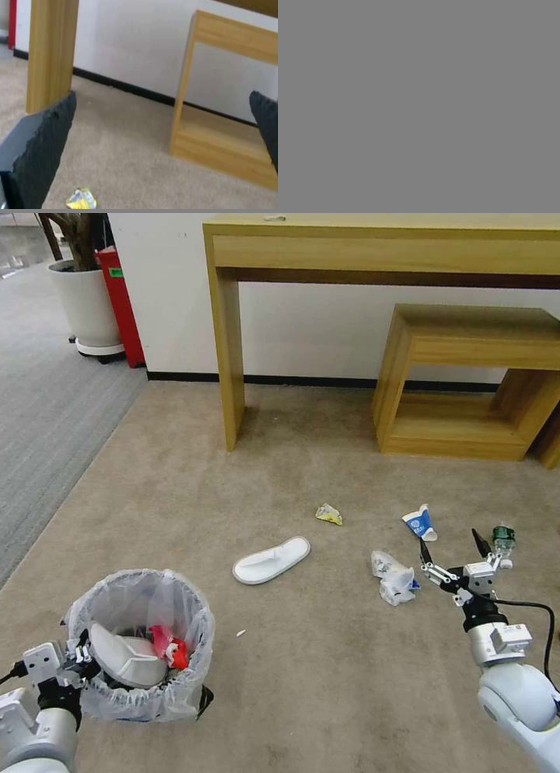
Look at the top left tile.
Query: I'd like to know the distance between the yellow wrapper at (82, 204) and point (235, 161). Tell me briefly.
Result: I get 0.59 m.
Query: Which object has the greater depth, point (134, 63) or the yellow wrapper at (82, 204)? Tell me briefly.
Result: The farther one is point (134, 63).
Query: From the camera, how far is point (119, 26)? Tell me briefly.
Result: Approximately 1.40 m.
